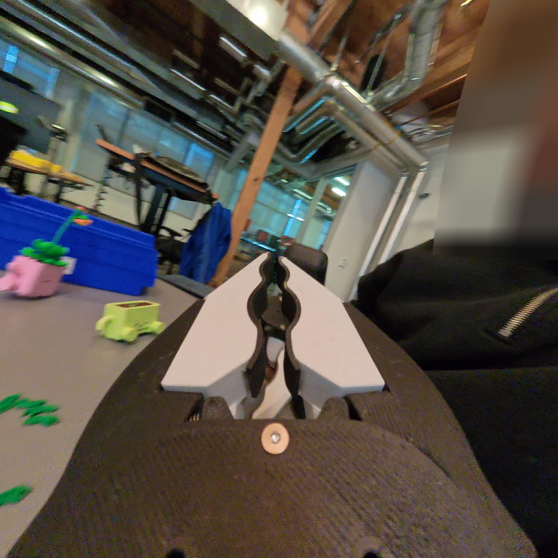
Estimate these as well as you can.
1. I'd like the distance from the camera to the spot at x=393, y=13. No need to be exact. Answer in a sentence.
From the lens, the spot at x=393, y=13 is about 232 centimeters away.
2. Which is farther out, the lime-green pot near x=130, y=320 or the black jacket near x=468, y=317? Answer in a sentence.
Between the lime-green pot near x=130, y=320 and the black jacket near x=468, y=317, the one lying at greater depth is the lime-green pot.
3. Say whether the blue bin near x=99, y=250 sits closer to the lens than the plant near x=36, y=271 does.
Nope
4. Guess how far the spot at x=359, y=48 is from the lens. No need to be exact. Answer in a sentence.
The camera depth at the spot at x=359, y=48 is 276 centimeters.
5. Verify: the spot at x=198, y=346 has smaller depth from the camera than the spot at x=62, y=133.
Yep
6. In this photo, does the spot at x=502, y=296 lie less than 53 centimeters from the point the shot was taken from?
Yep
